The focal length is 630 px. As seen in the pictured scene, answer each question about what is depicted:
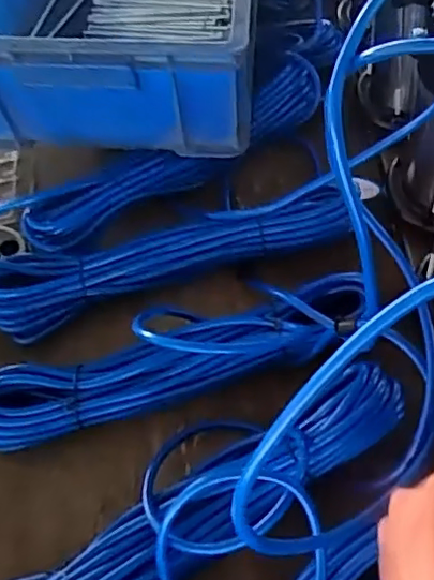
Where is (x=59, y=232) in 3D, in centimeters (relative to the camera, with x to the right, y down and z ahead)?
(-14.4, -5.7, 61.6)

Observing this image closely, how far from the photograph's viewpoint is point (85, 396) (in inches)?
21.18

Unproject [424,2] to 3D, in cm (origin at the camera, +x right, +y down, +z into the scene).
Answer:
(18.5, -25.8, 52.3)

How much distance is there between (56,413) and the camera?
0.534 metres

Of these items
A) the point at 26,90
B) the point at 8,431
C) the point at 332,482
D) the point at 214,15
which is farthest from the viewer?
the point at 214,15

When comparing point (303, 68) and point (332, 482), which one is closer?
point (332, 482)

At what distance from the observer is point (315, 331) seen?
0.513 m

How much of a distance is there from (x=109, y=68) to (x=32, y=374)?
0.262 metres

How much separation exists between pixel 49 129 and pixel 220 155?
16.9 cm

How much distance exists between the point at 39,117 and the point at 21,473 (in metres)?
0.319

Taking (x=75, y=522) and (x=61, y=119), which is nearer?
(x=75, y=522)

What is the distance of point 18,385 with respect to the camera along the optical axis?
1.776 ft

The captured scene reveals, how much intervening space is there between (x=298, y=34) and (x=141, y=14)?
0.590ft

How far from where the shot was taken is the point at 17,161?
73.7 centimetres

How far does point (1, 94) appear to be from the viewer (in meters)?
0.601

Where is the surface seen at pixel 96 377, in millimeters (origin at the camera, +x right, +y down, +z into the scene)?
(-94, 68, 543)

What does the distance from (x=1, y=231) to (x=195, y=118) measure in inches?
8.97

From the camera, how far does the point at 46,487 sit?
548 mm

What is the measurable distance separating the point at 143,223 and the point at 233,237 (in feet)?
0.309

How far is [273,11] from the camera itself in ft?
2.612

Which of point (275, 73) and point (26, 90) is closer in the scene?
point (26, 90)

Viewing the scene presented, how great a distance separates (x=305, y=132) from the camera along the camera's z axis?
681 mm

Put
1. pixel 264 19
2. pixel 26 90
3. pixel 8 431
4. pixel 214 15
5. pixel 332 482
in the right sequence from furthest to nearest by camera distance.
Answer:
pixel 264 19
pixel 214 15
pixel 26 90
pixel 8 431
pixel 332 482
